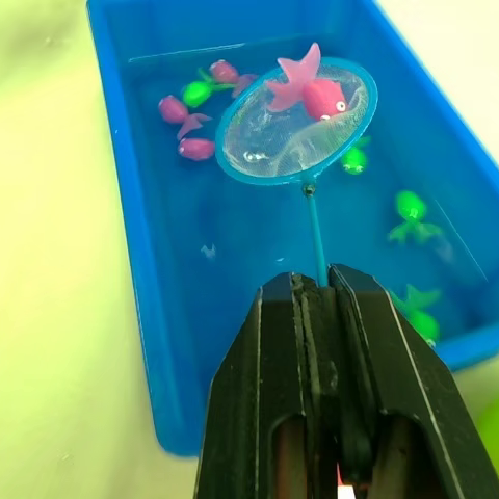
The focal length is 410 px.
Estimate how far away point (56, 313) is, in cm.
22.1
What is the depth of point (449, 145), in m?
0.22
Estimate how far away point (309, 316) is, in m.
0.07
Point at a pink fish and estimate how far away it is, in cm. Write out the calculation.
Pixel: (311, 92)
Edge pixels: (271, 103), (325, 79)
Span in pixels = √((325 - 271)² + (103 - 79)²) = 59 px
True span ≈ 2.7 cm
Depth = focal length × true span / span in pixels = 410 × 2.7 / 59 = 18.8 cm
